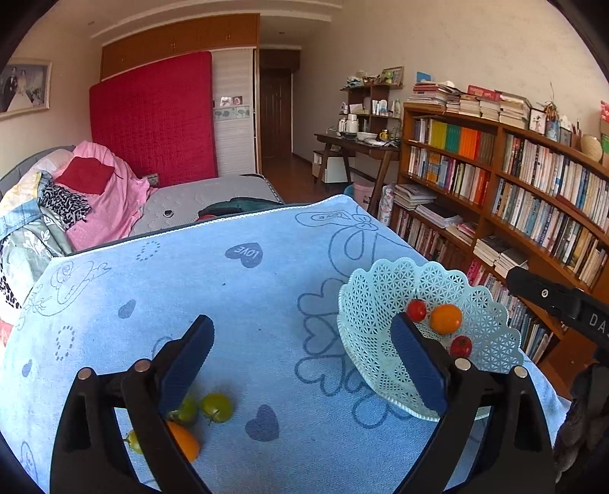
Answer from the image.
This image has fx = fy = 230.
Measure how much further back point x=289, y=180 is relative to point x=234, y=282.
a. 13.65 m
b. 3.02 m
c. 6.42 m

b.

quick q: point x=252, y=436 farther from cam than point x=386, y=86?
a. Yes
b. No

b.

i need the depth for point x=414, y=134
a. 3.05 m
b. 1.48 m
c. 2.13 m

b.

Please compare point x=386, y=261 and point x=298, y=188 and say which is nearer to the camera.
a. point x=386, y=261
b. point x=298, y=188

a.

